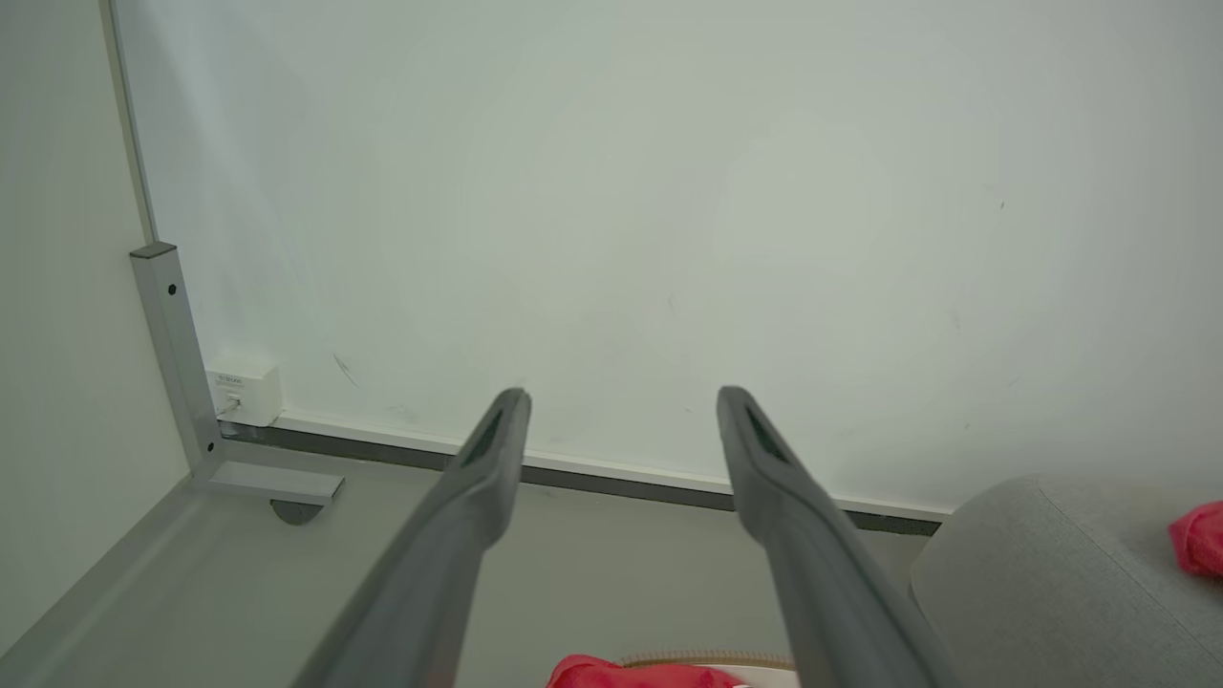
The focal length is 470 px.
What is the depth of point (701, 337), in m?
0.696
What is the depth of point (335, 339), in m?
0.689
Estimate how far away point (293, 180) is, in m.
0.583
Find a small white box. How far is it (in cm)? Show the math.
Position in the image: (244, 380)
Opposite edges: (244, 358), (244, 423)
Size in the image = 423 − 358 = 65 px
Physical size ≈ 10.1 cm
Distance = focal length × physical size ÷ size in the image = 470 × 10.1 ÷ 65 = 73.0 cm
